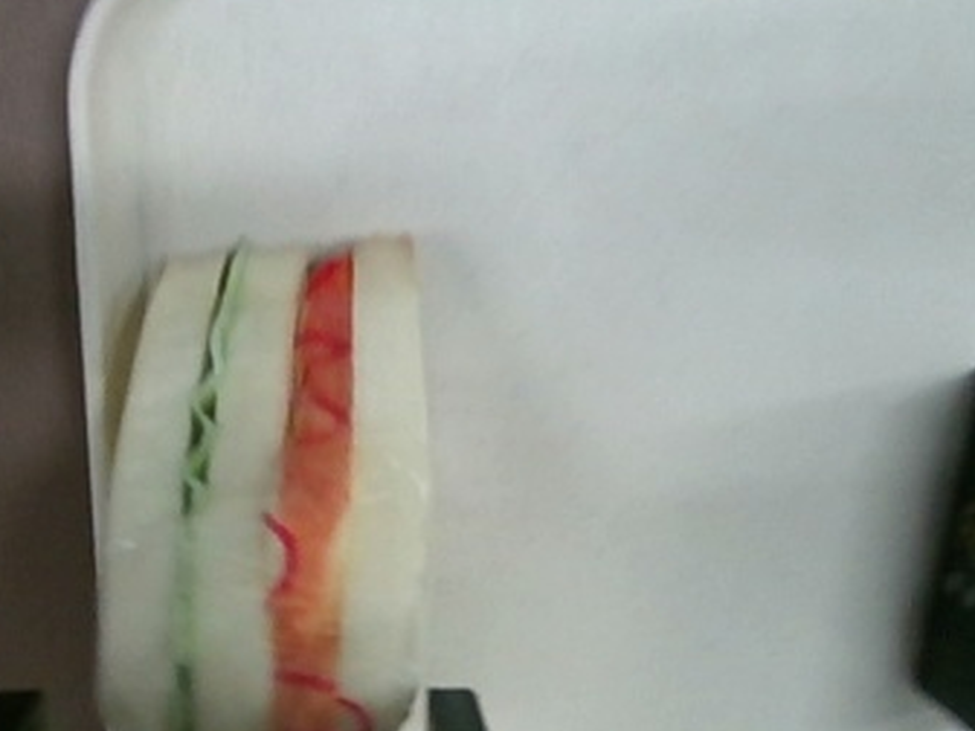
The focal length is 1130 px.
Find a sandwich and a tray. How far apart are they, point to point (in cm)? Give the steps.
Sandwich: pixel (265, 601), depth: about 14.9 cm
Tray: pixel (668, 166), depth: about 22.3 cm
Difference in the image plane: about 9.8 cm
Depth difference = 22.3 - 14.9 = 7.4 cm
Distance = sqrt(difference in the image plane^2 + depth difference^2) = sqrt(9.8^2 + 7.4^2) = 12.3 cm
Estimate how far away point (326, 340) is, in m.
0.17
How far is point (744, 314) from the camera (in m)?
0.23
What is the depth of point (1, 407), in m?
0.21
